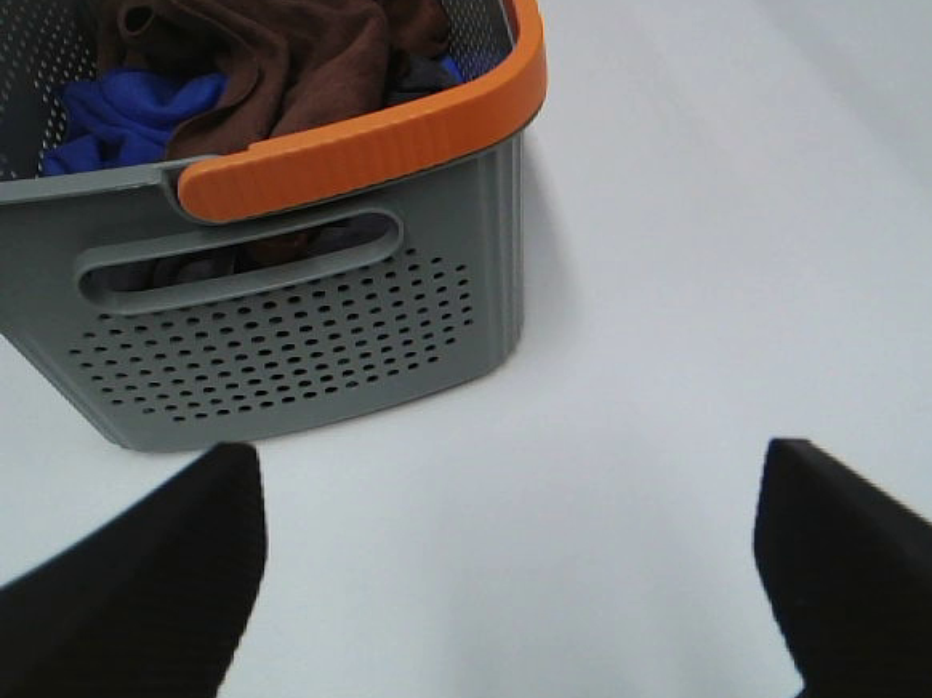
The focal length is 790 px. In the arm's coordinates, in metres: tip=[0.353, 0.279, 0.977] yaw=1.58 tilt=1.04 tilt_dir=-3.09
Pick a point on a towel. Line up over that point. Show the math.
Towel: pixel (289, 37)
Where the gripper would land: below the image
Gap right in the image ≈ -0.138 m
Gap up in the image ≈ 0.364 m
Image right, in the arm's axes = (cos(yaw), sin(yaw)) = (cos(1.58), sin(1.58)) = (-0.009, 1.000)
Image up, in the arm's axes = (-sin(yaw), cos(yaw)) = (-1.000, -0.009)
Move = gap right * image right + gap up * image up = -0.138 * (-0.009, 1.000) + 0.364 * (-1.000, -0.009) = (-0.363, -0.141) m
Goal = tip + move = (0.353, 0.279) + (-0.363, -0.141) = (-0.010, 0.138) m
Length of the move = sqrt((-0.363)^2 + (-0.141)^2) = 0.389 m
Lined up to begin with (within 0.02 m)? 0.389 >= 0.02, so no
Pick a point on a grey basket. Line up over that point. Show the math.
Grey basket: pixel (321, 340)
Where the gripper would land: below the image
Gap right in the image ≈ -0.092 m
Gap up in the image ≈ 0.153 m
Image right, in the arm's axes = (cos(yaw), sin(yaw)) = (cos(1.58), sin(1.58)) = (-0.009, 1.000)
Image up, in the arm's axes = (-sin(yaw), cos(yaw)) = (-1.000, -0.009)
Move = gap right * image right + gap up * image up = -0.092 * (-0.009, 1.000) + 0.153 * (-1.000, -0.009) = (-0.152, -0.093) m
Goal = tip + move = (0.353, 0.279) + (-0.152, -0.093) = (0.201, 0.186) m
Length of the move = sqrt((-0.152)^2 + (-0.093)^2) = 0.178 m
Lined up to begin with (within 0.02 m)? 0.178 >= 0.02, so no
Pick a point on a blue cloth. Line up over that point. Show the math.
Blue cloth: pixel (128, 117)
Where the gripper would land: below the image
Gap right in the image ≈ -0.221 m
Gap up in the image ≈ 0.307 m
Image right, in the arm's axes = (cos(yaw), sin(yaw)) = (cos(1.58), sin(1.58)) = (-0.009, 1.000)
Image up, in the arm's axes = (-sin(yaw), cos(yaw)) = (-1.000, -0.009)
Move = gap right * image right + gap up * image up = -0.221 * (-0.009, 1.000) + 0.307 * (-1.000, -0.009) = (-0.305, -0.224) m
Goal = tip + move = (0.353, 0.279) + (-0.305, -0.224) = (0.048, 0.055) m
Length of the move = sqrt((-0.305)^2 + (-0.224)^2) = 0.378 m
Lined up to begin with (within 0.02 m)? 0.378 >= 0.02, so no
